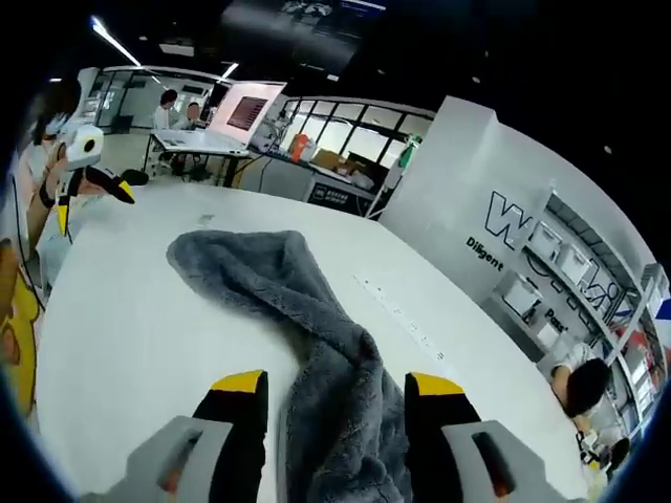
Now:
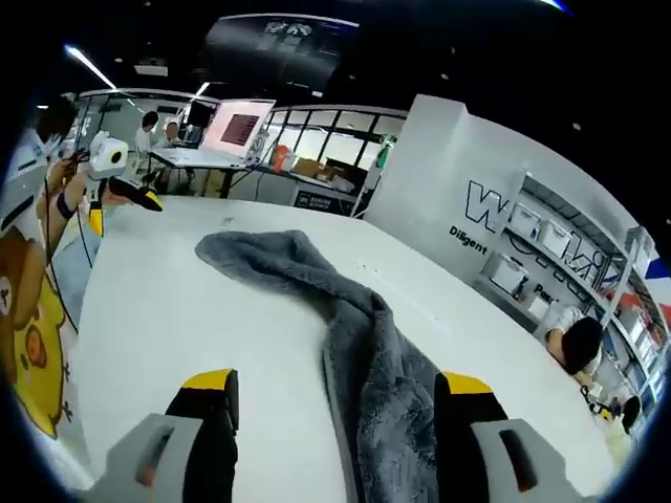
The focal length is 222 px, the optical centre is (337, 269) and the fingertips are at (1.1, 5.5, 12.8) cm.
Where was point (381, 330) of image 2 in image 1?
[359, 396]
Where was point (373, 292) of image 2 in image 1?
[364, 332]
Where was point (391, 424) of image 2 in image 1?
out of view
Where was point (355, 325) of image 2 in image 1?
[330, 375]
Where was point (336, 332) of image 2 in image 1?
[301, 388]
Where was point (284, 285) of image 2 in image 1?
[254, 309]
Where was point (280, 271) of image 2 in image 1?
[251, 292]
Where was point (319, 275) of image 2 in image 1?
[297, 302]
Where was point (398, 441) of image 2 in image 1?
out of view
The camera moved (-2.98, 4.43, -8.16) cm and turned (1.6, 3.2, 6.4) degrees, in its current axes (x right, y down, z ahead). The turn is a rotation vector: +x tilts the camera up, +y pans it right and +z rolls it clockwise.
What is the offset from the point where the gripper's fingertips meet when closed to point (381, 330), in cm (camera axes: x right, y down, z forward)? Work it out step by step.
In image 1: (359, 396)
Lens distortion: too large to triangulate
Depth by eye ≈ 26.1 cm
Right of the camera ≈ 5.4 cm
Down from the camera ≈ 7.5 cm
From the fingertips = (right, down, depth) − fingertips = (5.4, 7.5, 26.1) − (1.1, 5.5, 12.8) = (4.3, 2.0, 13.3) cm
Would the fingertips close on that exact spot? no
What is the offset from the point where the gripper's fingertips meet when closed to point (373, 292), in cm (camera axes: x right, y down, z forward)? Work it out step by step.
In image 1: (364, 332)
Lens distortion: small
Without the rotation = (364, 332) rotated by (-1.6, -3.2, -6.4) degrees = (359, 336)
Disparity in y = 336 − 292 = 44 px
Pixels from centre = 336 − 269 = 67 px
Depth = (focal length × move down − pixels from centre × move ahead) ÷ disparity = (222 × 4.43 − 67 × (-8.16)) ÷ 44 = (983.46 − (-546.72)) ÷ 44 = 1530.18 ÷ 44 = 34.8 cm
Right of the camera ≈ 5.8 cm
Down from the camera ≈ 3.8 cm
From the fingertips = (right, down, depth) − fingertips = (5.8, 3.8, 34.8) − (1.1, 5.5, 12.8) = (4.7, -1.7, 22.0) cm
Would the fingertips close on that exact spot? no
